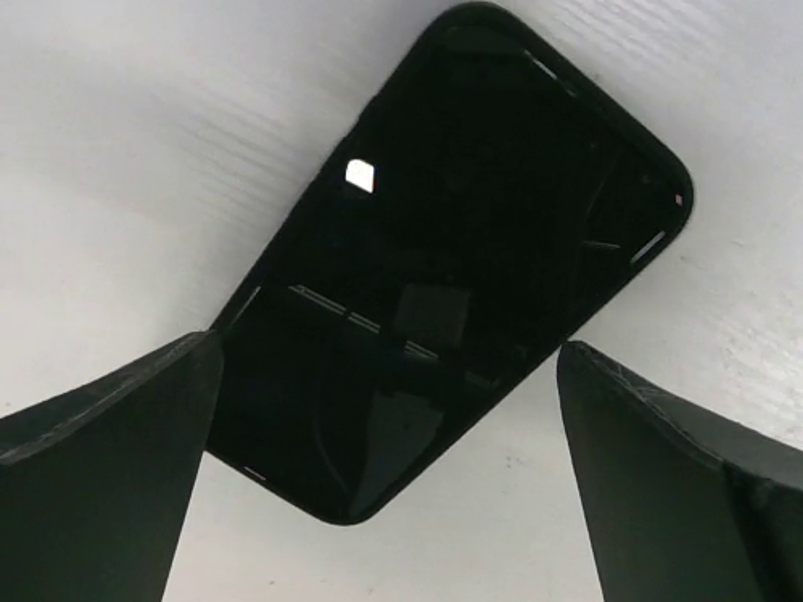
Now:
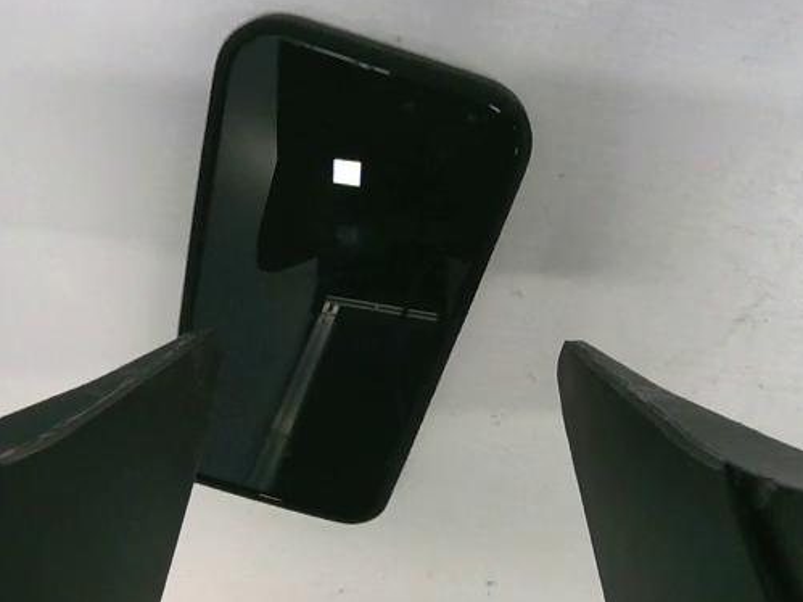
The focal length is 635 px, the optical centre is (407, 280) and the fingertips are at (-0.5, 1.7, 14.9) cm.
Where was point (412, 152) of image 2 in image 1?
[569, 188]
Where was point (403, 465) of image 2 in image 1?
[407, 484]
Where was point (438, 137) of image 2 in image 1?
[601, 184]
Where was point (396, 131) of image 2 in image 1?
[563, 162]
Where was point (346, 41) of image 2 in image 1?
[559, 59]
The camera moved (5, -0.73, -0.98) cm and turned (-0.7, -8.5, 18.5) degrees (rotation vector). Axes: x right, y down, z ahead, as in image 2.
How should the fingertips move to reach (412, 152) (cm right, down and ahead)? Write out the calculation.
In image 1: (569, 188)
Lens distortion: small
Corrected for the turn = (569, 188) rotated by (0.7, 8.5, -18.5) degrees = (631, 111)
Parallax in x = 631 - 412 = 219 px
Pixels from centre = 631 - 407 = 224 px
Depth = (focal length * move right - pixels from centre * move ahead) / parallax = (635 * 5 - 224 * (-0.98)) / 219 = (3175 - (-219.52)) / 219 = 3394.52 / 219 = 15.5 cm
Right of the camera = (x - centre x) * depth / focal length = (412 - 407) * 15.5 / 635 = 0.1 cm
Down from the camera = (y - centre y) * depth / focal length = (152 - 280) * 15.5 / 635 = -3.1 cm
Offset = (right, down, depth) - fingertips = (0.1, -3.1, 15.5) - (-0.5, 1.7, 14.9) = (0.6, -4.8, 0.6) cm
Between the fingers? no
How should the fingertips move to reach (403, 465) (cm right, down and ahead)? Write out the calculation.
In image 1: (407, 484)
Lens distortion: small
Corrected for the turn = (407, 484) rotated by (0.7, 8.5, -18.5) degrees = (565, 453)
Parallax in x = 565 - 403 = 162 px
Pixels from centre = 565 - 407 = 158 px
Depth = (focal length * move right - pixels from centre * move ahead) / parallax = (635 * 5 - 158 * (-0.98)) / 162 = (3175 - (-154.84)) / 162 = 3329.84 / 162 = 20.6 cm
Right of the camera = (x - centre x) * depth / focal length = (403 - 407) * 20.6 / 635 = -0.1 cm
Down from the camera = (y - centre y) * depth / focal length = (465 - 280) * 20.6 / 635 = 6.0 cm
Offset = (right, down, depth) - fingertips = (-0.1, 6.0, 20.6) - (-0.5, 1.7, 14.9) = (0.4, 4.3, 5.7) cm
Between the fingers? no
